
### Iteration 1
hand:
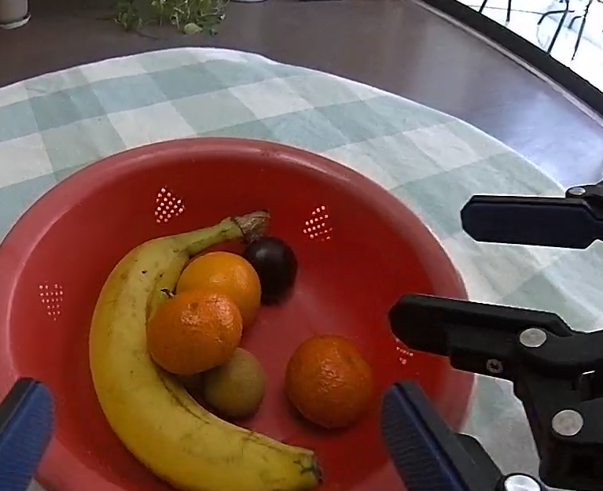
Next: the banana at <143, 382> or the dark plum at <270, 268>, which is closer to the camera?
It's the banana.
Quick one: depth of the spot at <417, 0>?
I'd say 2441 millimeters.
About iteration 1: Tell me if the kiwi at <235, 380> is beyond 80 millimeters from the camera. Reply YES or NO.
YES
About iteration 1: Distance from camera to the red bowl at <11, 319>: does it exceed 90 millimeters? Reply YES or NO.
YES

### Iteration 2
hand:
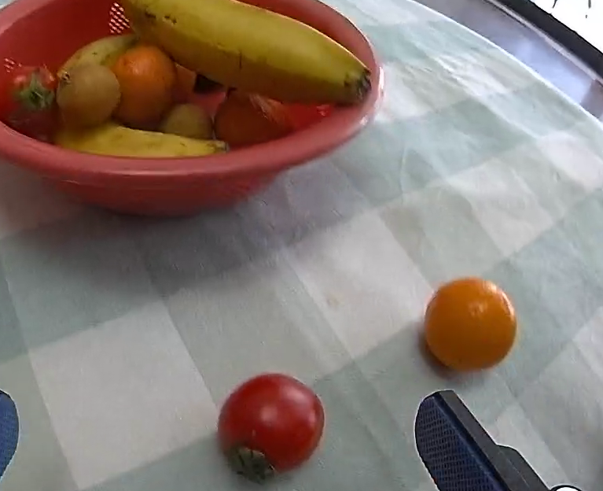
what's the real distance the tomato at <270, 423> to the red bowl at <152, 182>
I get 79 millimeters.
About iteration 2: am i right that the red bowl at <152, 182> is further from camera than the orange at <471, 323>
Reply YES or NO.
NO
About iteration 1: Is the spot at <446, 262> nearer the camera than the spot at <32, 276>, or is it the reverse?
The closer one is the spot at <32, 276>.
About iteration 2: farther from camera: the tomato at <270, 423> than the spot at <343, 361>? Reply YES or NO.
NO
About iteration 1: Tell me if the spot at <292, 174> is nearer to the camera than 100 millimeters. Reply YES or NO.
NO
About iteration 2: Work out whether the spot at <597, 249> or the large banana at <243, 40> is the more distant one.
The spot at <597, 249> is the farther one.
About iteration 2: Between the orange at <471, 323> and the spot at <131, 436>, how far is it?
Best guess: 122 millimeters.
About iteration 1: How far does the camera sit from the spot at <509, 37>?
Around 2116 millimeters.
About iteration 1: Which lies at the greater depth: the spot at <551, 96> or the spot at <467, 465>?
The spot at <551, 96>.
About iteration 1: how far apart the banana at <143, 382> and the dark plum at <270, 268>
They're about 89 millimeters apart.
